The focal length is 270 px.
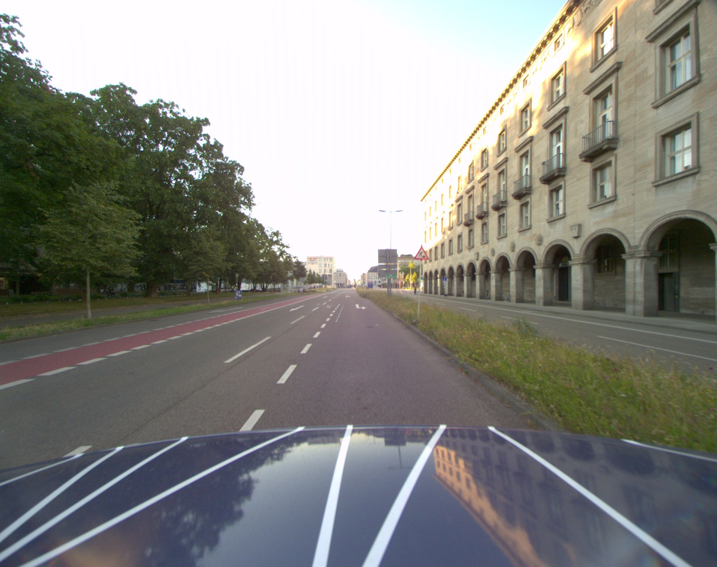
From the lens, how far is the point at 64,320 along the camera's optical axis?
45.0 ft

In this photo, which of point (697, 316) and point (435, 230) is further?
point (435, 230)

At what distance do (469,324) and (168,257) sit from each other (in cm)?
2461

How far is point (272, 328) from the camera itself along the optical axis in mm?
11149

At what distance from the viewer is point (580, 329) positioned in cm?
1156

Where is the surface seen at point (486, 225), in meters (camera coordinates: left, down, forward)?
(-14.44, -6.52, 31.85)

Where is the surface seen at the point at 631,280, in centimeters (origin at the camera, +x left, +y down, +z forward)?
(-1437, -14, 1499)

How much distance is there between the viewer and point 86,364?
6164 millimetres

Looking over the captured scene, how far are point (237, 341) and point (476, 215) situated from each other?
32.4m

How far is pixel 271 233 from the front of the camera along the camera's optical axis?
2351 inches

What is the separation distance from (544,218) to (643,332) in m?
13.0

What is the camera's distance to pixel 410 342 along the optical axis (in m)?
7.85

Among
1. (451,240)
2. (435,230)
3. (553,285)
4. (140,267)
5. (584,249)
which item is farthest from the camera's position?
(435,230)

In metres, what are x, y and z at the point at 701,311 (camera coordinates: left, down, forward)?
(-17.77, 1.46, 14.85)

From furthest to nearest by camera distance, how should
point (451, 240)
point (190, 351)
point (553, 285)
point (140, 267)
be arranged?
point (451, 240), point (140, 267), point (553, 285), point (190, 351)

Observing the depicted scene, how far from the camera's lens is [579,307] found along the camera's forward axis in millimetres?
18369

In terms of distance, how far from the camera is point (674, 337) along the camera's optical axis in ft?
33.4

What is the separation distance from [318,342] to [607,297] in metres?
22.4

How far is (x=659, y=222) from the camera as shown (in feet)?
44.7

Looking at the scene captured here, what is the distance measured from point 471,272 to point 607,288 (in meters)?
16.3

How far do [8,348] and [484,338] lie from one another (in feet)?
46.3

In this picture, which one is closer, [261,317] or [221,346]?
[221,346]

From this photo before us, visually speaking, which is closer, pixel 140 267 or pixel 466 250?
pixel 140 267
